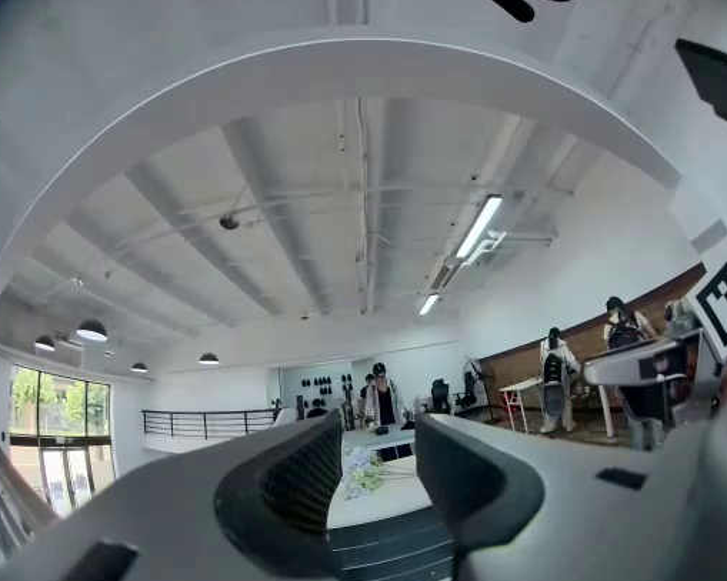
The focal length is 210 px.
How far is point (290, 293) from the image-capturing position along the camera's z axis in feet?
17.70

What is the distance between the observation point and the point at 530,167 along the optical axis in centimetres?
233.3

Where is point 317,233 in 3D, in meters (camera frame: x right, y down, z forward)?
(-0.756, -0.948, 3.503)

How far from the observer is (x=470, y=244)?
2.91 metres

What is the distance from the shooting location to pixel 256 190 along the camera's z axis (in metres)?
2.42

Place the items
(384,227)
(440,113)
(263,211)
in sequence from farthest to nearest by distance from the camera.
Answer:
(384,227) > (263,211) > (440,113)

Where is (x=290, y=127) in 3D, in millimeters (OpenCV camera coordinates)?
(-761, -1691, 1923)

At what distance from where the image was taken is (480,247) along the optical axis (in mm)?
2884

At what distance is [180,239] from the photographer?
2.98 m

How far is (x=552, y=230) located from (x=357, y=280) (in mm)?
3933

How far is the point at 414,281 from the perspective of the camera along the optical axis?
203.91 inches

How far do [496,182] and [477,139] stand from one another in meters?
0.63

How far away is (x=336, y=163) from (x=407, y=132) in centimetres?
88.2

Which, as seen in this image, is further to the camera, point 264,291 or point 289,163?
point 264,291

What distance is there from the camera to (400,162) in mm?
2380

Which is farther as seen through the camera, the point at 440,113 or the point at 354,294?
the point at 354,294

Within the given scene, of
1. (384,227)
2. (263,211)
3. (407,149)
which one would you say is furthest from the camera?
(384,227)

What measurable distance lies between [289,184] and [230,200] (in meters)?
0.88

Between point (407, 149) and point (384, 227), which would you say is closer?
point (407, 149)

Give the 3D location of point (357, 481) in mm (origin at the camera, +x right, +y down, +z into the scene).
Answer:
(-16, 378, 335)

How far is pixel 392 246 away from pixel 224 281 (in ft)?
12.09

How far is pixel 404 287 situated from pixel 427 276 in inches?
28.13

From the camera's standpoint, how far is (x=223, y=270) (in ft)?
12.65
